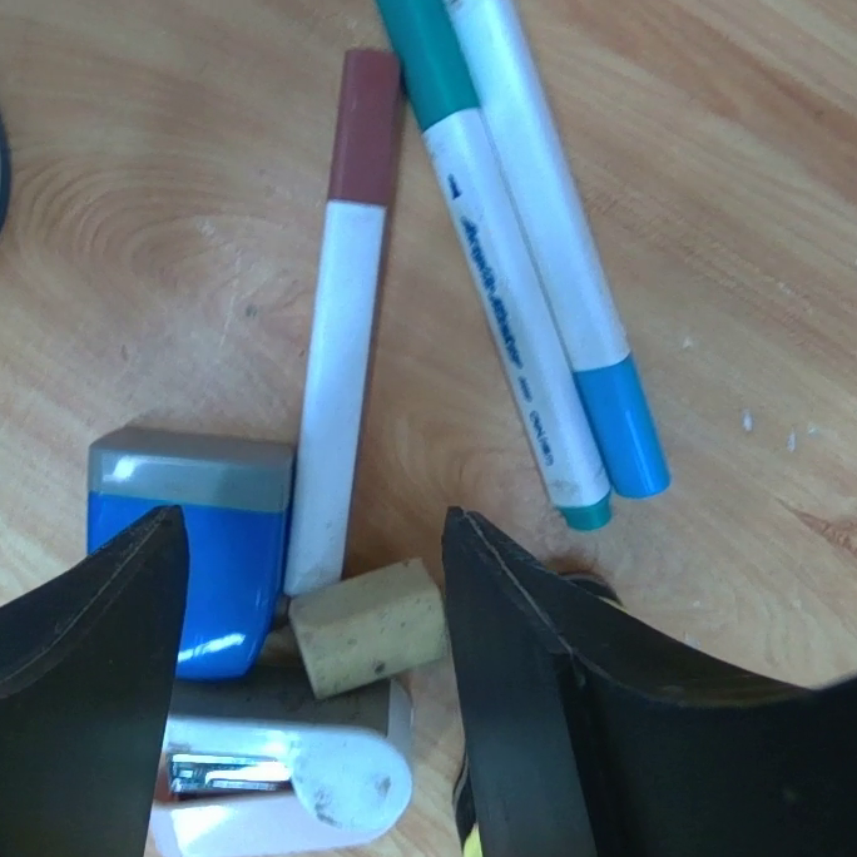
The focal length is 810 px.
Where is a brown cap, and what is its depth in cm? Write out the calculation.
Pixel: (372, 99)
Edge pixels: (359, 202), (377, 50)
Size in pixels = √((377 − 359)² + (202 − 50)²) = 153 px
True size ≈ 3.1 cm
Depth = focal length × true size ÷ size in pixels = 810 × 3.1 ÷ 153 = 16.4 cm
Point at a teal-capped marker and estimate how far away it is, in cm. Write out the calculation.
Pixel: (422, 36)
Edge pixels: (469, 265), (526, 245)
Size in pixels = √((526 − 469)² + (265 − 245)²) = 60 px
True size ≈ 1.2 cm
Depth = focal length × true size ÷ size in pixels = 810 × 1.2 ÷ 60 = 16.2 cm
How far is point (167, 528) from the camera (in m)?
0.133
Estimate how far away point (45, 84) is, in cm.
17.8
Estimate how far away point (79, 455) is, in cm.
19.4
